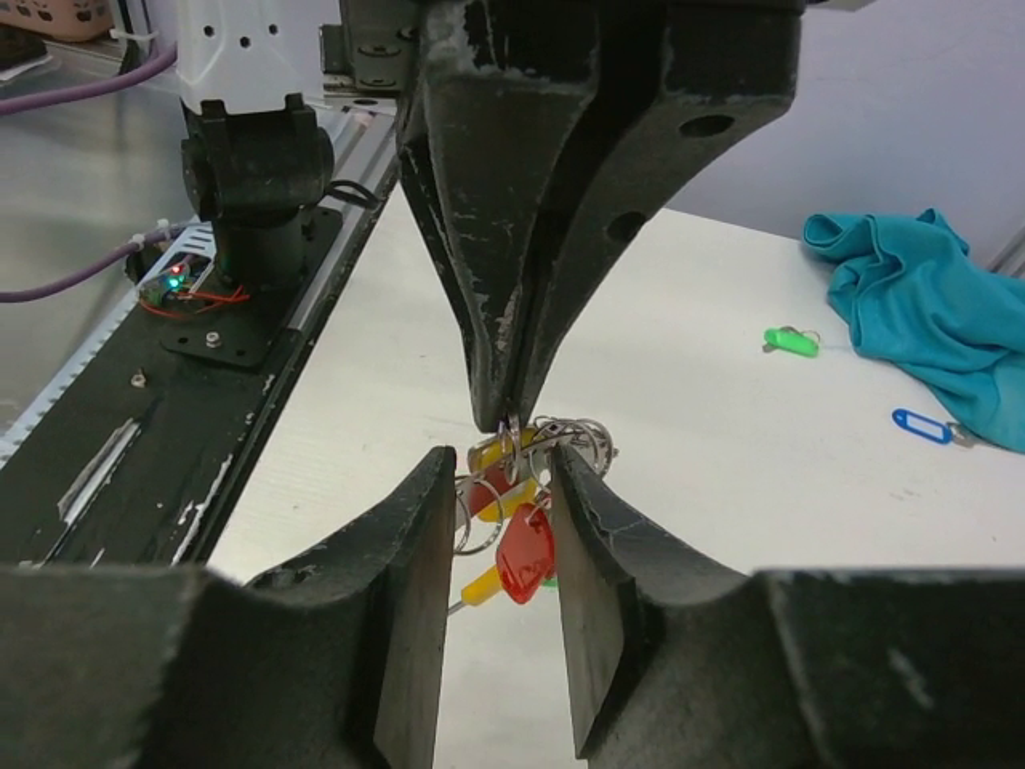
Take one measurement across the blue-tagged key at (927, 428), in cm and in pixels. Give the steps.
Physical span: about 5.0 cm
Edge pixels: (893, 415), (951, 437)
Span in the image = sqrt((951 - 893)^2 + (437 - 415)^2) = 62 px
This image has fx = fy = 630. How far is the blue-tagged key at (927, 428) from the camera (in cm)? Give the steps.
Distance from the camera = focal length * physical span / span in the image = 630 * 5.0 / 62 = 50.8 cm
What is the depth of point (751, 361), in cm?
52.8
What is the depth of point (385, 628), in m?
0.061
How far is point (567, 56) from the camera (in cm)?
7.6
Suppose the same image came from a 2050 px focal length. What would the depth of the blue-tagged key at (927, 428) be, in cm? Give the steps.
Distance from the camera = focal length * physical span / span in the image = 2050 * 5.0 / 62 = 165.3 cm
